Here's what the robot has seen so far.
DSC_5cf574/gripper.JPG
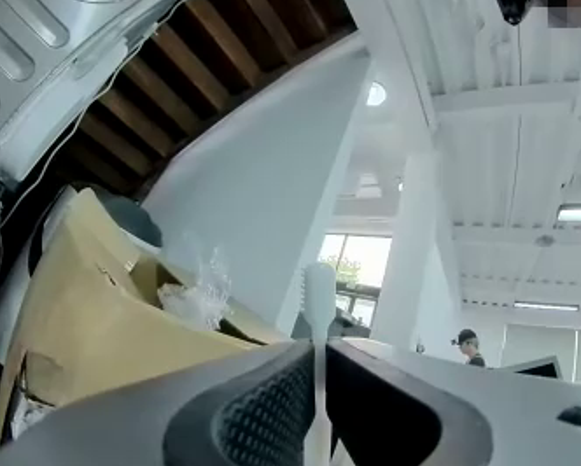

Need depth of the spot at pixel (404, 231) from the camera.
166 cm

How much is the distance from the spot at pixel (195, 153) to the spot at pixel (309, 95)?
104 cm

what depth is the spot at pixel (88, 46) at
41 cm

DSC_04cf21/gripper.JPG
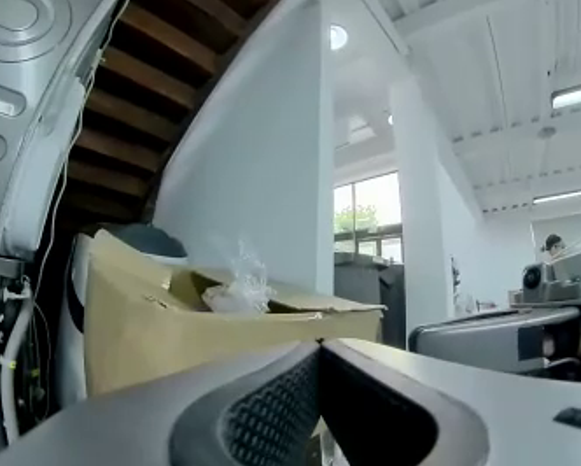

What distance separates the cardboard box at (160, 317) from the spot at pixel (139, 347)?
6 cm

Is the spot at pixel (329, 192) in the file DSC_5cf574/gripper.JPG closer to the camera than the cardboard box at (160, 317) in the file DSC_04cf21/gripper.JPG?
No

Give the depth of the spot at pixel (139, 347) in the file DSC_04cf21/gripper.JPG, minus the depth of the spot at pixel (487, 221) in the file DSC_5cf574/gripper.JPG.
-230 cm

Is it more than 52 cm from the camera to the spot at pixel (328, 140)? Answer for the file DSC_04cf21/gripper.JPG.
Yes

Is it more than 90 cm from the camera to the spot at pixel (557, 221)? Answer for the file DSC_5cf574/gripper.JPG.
Yes

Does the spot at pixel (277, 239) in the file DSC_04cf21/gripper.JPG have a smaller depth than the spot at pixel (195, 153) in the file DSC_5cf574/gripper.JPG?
Yes

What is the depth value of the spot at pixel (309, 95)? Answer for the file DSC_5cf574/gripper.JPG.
147 cm

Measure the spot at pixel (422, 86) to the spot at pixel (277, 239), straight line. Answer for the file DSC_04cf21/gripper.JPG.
165 cm

